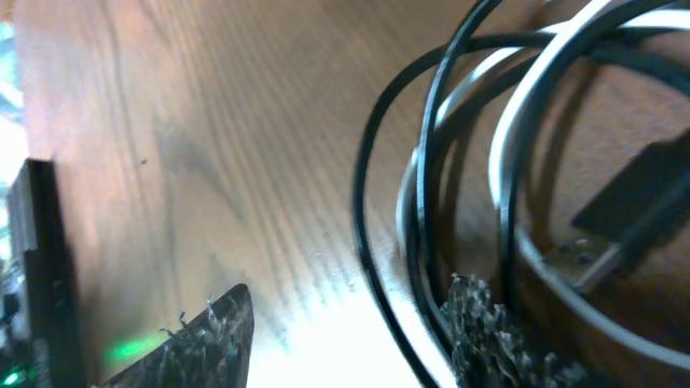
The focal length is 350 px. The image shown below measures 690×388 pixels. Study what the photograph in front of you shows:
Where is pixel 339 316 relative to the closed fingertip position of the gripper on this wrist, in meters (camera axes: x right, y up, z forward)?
(-0.001, -0.013, 0.040)

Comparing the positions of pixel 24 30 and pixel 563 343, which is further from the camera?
pixel 24 30

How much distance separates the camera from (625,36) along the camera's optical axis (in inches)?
3.54

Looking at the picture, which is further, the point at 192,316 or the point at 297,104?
the point at 192,316

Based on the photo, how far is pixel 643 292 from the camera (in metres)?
0.085

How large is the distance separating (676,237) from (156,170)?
0.247 metres

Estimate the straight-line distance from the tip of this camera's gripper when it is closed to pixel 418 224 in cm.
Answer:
4.2

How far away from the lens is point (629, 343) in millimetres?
85

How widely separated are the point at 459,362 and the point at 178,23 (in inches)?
10.01

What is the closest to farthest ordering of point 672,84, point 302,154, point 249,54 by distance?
point 672,84 → point 302,154 → point 249,54

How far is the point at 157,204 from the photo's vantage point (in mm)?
220

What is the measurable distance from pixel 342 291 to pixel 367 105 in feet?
0.240

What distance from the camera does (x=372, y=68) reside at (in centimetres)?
13.8

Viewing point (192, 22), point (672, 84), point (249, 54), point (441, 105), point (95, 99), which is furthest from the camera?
point (95, 99)

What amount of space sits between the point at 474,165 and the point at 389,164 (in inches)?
1.20

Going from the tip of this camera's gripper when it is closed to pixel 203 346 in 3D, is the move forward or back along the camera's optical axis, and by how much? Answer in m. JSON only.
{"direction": "back", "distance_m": 0.026}

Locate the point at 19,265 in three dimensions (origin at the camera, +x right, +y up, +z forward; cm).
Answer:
(-25.6, -5.8, 27.6)

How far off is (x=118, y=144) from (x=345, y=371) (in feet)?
0.790

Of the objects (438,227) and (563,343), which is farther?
(438,227)

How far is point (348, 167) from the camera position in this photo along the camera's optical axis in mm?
139

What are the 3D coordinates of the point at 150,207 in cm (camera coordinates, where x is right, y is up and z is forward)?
(-12.4, -1.0, 22.5)

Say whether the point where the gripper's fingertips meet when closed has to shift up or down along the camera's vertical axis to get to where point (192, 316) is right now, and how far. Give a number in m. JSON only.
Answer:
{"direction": "down", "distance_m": 0.032}

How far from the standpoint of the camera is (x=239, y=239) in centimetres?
17.2

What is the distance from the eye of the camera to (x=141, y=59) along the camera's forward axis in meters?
0.256

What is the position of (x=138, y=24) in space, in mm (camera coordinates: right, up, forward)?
(-156, 129, 265)

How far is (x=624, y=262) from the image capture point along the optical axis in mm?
87

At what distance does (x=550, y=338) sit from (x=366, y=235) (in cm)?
6.5
